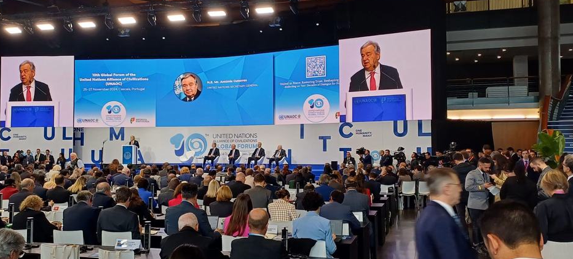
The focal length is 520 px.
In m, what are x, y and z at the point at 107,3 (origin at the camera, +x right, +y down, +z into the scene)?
(-6.88, -4.87, 19.71)

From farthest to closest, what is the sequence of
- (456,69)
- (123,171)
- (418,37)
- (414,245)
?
1. (456,69)
2. (418,37)
3. (123,171)
4. (414,245)

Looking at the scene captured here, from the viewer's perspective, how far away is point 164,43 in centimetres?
2048

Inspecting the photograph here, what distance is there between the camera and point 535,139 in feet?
79.3

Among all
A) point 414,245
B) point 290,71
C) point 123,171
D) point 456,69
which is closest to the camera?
point 414,245

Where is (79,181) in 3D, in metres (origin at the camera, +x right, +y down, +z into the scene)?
(-3.49, 0.88, 8.63)

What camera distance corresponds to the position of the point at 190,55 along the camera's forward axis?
66.3 ft

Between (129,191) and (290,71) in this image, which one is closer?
(129,191)

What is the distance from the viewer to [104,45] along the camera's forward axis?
20.6 meters

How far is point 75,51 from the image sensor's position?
20.6 m

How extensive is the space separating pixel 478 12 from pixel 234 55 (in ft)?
33.7

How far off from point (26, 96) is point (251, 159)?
9213mm

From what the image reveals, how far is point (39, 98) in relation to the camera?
19.7 m

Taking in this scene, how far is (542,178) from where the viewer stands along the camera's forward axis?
16.8 ft

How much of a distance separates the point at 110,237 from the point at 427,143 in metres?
12.8

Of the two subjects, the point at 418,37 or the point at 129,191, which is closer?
the point at 129,191

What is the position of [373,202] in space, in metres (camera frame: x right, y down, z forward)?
(1.58, 1.33, 9.55)

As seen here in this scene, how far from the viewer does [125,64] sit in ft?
65.5

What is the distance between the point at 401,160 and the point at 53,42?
569 inches

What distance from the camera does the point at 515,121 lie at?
24.2 meters

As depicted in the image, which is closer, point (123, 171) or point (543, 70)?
point (123, 171)

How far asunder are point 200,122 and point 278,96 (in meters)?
3.39

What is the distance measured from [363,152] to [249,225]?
12.3 metres
